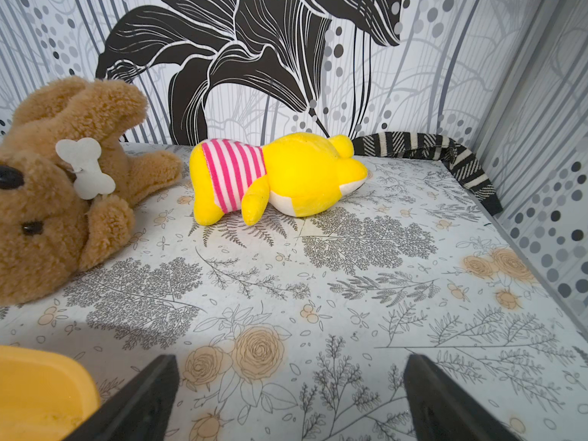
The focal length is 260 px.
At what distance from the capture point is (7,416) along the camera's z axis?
152 millimetres

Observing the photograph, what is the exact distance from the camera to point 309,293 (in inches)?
9.34

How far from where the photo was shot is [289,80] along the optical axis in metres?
0.423

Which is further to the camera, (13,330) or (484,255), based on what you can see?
(484,255)

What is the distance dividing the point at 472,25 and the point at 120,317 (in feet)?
1.765

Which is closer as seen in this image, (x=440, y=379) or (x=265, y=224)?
(x=440, y=379)

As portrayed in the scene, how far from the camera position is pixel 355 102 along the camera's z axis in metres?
0.429

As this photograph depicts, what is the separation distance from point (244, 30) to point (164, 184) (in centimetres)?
25.5

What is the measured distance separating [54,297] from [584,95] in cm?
58.9

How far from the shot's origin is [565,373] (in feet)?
0.634

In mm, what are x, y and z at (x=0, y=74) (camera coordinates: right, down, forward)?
(-526, -244, 452)

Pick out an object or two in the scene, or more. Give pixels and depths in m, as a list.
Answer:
- brown plush bear [9,215]: 0.179 m
- yellow plush toy [285,176]: 0.275 m
- yellow-orange storage box [9,384]: 0.138 m

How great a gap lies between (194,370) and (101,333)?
3.35 inches

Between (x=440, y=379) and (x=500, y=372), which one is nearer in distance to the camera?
(x=440, y=379)

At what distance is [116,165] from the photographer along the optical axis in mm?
278

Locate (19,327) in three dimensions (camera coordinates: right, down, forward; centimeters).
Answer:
(-22.1, 8.1, 20.2)

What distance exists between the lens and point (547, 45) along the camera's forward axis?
34.7cm

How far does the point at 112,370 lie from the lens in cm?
18.2
